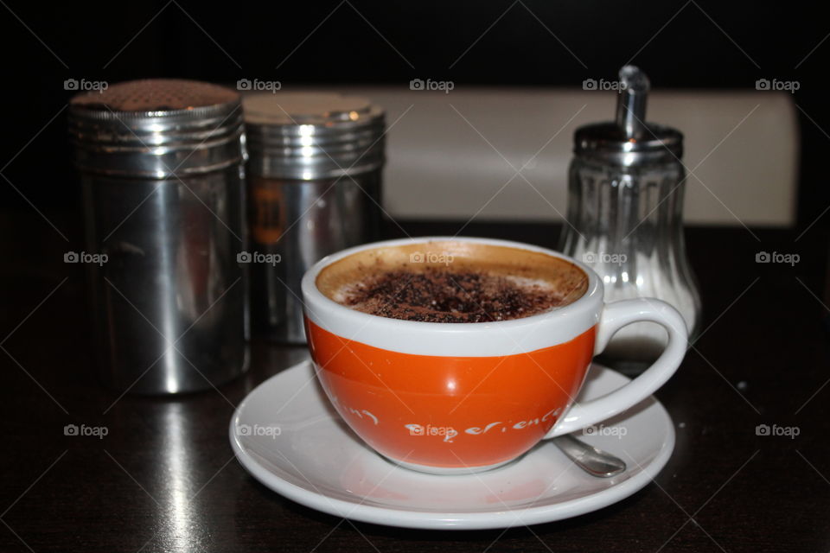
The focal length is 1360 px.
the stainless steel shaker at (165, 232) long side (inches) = 4.8
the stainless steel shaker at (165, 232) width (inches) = 2.4
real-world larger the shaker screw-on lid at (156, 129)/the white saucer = white saucer
